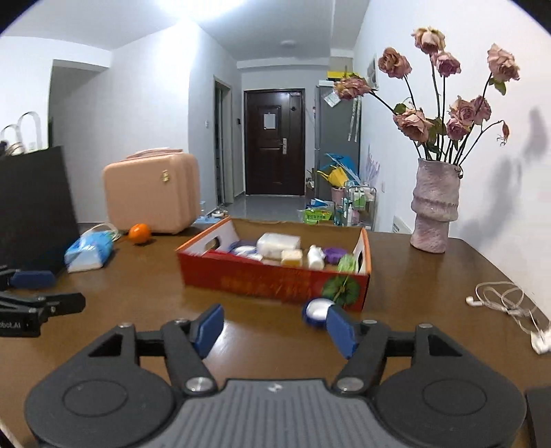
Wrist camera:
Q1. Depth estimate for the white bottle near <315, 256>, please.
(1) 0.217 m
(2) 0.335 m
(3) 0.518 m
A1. (3)

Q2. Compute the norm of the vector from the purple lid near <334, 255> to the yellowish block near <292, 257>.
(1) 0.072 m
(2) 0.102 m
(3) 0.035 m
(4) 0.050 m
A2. (2)

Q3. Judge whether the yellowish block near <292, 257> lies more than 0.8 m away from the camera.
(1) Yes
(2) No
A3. (2)

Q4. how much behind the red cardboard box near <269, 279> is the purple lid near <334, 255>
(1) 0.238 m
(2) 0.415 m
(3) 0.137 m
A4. (3)

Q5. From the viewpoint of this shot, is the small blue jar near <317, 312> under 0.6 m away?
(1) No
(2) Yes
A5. (2)

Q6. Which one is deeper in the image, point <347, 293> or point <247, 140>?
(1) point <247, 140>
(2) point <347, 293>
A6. (1)

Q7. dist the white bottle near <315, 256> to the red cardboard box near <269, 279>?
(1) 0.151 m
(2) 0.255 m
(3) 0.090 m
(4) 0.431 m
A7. (1)

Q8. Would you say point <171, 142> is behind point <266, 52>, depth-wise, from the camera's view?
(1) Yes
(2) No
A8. (2)

